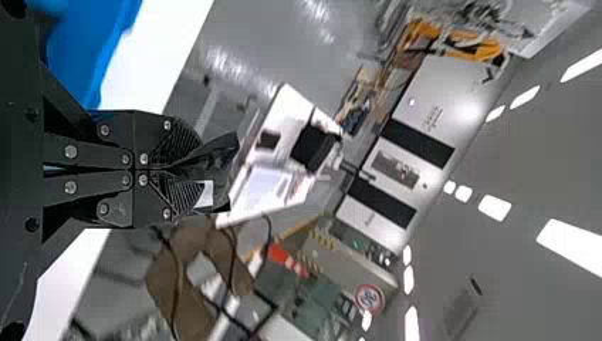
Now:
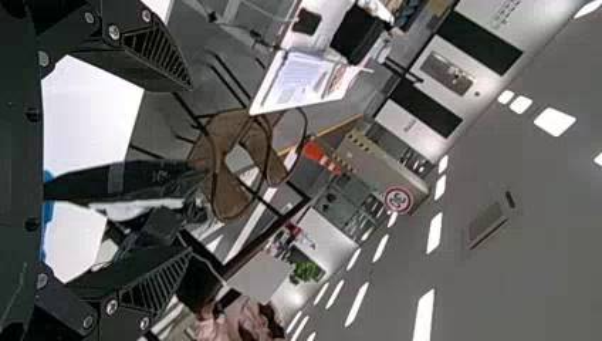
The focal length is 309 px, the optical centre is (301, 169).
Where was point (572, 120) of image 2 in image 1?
[508, 205]
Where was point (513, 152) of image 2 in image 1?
[467, 238]
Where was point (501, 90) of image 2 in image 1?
[444, 181]
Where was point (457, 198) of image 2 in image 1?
[427, 289]
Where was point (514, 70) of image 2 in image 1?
[451, 163]
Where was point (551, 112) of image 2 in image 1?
[490, 199]
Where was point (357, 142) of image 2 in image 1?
[321, 241]
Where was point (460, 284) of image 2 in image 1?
out of view
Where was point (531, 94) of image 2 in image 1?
[470, 183]
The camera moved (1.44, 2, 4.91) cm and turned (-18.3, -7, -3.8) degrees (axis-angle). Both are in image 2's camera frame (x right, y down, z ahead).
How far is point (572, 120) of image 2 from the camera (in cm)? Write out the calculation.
Match in image 1: (508, 205)
Lens distortion: small
With the camera's turn undone = (508, 205) rotated by (18.3, 7, 3.8) degrees = (570, 121)
Parallax in x = 570 - 572 = -2 px, too small to triangulate
Estimated depth ~ 360.7 cm
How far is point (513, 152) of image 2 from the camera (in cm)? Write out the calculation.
Match in image 1: (467, 238)
Lens distortion: small
With the camera's turn undone = (467, 238) rotated by (18.3, 7, 3.8) degrees = (512, 152)
Parallax in x = 512 - 513 = -1 px, too small to triangulate
Estimated depth ~ 459.5 cm
